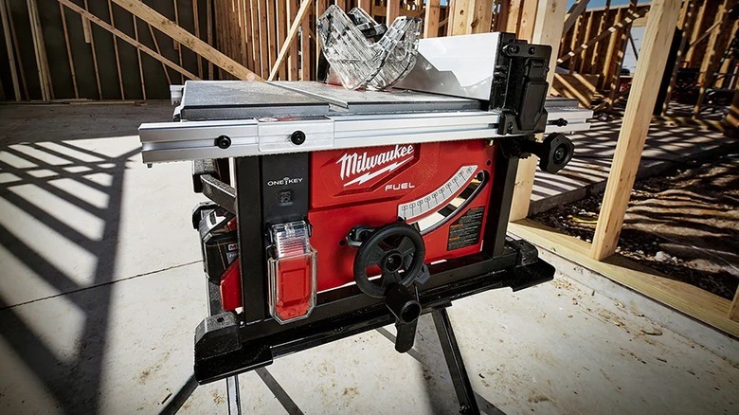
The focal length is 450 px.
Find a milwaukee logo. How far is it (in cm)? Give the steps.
Position in the image: (372, 163)
Edge pixels: (340, 173), (412, 153)
Apparent span = sqrt((412 - 340)^2 + (173 - 153)^2) = 75 px
True span ≈ 12.3 cm
Distance = focal length * true span / apparent span = 450 * 12.3 / 75 = 73.8 cm
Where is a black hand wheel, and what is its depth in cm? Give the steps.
Position in the image: (389, 258)
Edge pixels: (359, 287), (418, 231)
Apparent span = sqrt((418 - 359)^2 + (287 - 231)^2) = 81 px
True span ≈ 13.5 cm
Distance = focal length * true span / apparent span = 450 * 13.5 / 81 = 75.0 cm
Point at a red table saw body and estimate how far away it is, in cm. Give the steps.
Position in the image: (384, 194)
Edge pixels: (308, 219), (492, 173)
Apparent span = sqrt((492 - 308)^2 + (219 - 173)^2) = 190 px
True span ≈ 32.6 cm
Distance = focal length * true span / apparent span = 450 * 32.6 / 190 = 77.2 cm
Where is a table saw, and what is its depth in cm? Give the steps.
Position in the image: (363, 196)
Edge pixels: (204, 261), (590, 113)
Apparent span = sqrt((590 - 204)^2 + (261 - 113)^2) = 413 px
True span ≈ 68.8 cm
Distance = focal length * true span / apparent span = 450 * 68.8 / 413 = 75.0 cm
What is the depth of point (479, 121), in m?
0.74
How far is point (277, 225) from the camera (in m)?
0.66
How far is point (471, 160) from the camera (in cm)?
85.3
